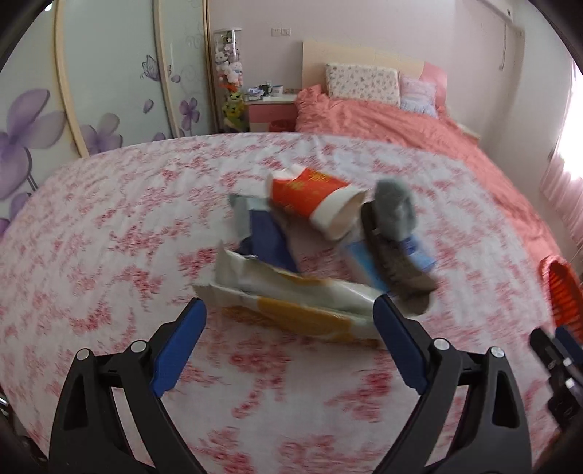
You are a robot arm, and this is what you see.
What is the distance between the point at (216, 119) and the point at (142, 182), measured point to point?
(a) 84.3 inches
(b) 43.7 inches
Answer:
(a)
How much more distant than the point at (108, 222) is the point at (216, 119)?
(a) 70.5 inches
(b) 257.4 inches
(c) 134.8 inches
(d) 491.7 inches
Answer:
(a)
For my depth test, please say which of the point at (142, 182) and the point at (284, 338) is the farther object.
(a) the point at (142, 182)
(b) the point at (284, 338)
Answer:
(a)
